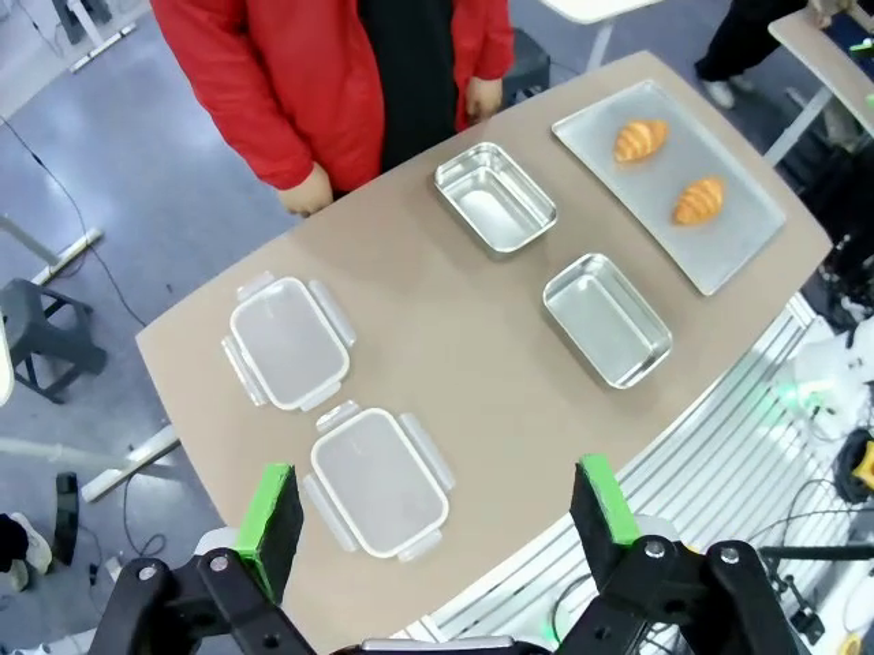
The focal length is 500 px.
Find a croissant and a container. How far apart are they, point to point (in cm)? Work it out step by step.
Croissant: at (642, 137), depth ≈ 78.5 cm
Container: at (499, 204), depth ≈ 78.4 cm
Difference across the image ≈ 30.1 cm
Depth difference = 78.5 − 78.4 = 0.1 cm
Distance = √(difference across the image² + depth difference²) = √(30.1² + 0.1²) = 30.1 cm
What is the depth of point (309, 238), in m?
0.762
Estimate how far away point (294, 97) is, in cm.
61.8
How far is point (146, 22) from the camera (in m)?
2.302
